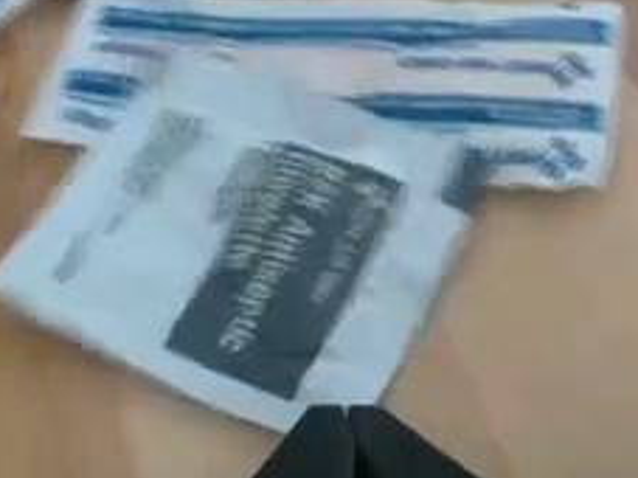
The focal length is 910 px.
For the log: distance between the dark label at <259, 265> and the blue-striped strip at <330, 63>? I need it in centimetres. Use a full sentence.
The Euclidean distance from the dark label at <259, 265> to the blue-striped strip at <330, 63> measures 3.9 cm.
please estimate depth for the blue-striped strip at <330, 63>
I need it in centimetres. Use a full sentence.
The camera is separated from the blue-striped strip at <330, 63> by 15.1 cm.
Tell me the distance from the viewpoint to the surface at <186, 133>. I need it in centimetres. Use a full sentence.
Along the camera's viewing axis, the surface at <186, 133> is 14.7 cm out.
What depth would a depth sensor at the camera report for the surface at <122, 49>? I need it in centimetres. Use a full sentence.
The surface at <122, 49> appears at a camera distance of 15.9 cm.
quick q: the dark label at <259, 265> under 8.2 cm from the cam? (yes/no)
No.
